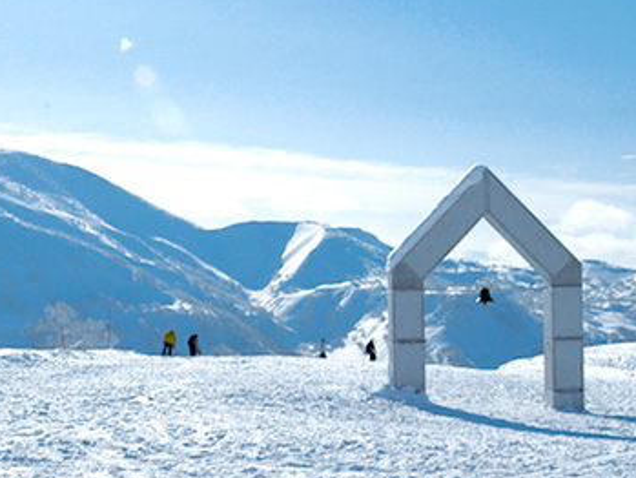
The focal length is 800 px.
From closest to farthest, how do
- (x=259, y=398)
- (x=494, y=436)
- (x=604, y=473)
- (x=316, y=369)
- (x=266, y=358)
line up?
(x=604, y=473) < (x=494, y=436) < (x=259, y=398) < (x=316, y=369) < (x=266, y=358)

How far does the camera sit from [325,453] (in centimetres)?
1090

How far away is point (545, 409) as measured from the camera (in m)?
17.9

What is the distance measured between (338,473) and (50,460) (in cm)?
358

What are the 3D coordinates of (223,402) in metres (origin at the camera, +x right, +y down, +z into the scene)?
(-1.86, 3.20, 15.45)

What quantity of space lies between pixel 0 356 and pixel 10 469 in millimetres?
14491

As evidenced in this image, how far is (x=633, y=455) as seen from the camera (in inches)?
474

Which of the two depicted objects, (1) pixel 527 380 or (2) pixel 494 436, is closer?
(2) pixel 494 436

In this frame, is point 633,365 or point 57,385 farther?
point 633,365

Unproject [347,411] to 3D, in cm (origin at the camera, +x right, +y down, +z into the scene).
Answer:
(54, 333, 1546)

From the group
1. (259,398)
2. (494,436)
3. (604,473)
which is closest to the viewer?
(604,473)

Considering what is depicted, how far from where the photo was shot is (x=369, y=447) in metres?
11.4

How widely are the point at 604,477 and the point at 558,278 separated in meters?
8.78

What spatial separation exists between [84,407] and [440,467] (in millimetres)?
6761

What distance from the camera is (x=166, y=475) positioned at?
9.21 meters

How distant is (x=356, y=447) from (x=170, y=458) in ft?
9.04

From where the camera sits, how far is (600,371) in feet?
95.0

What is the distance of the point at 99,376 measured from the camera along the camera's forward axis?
19729 mm

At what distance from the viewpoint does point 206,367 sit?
74.6 ft

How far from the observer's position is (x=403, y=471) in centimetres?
1004

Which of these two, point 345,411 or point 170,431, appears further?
point 345,411

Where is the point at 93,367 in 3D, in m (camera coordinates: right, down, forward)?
(-6.47, 3.72, 22.45)

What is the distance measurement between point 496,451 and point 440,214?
772cm
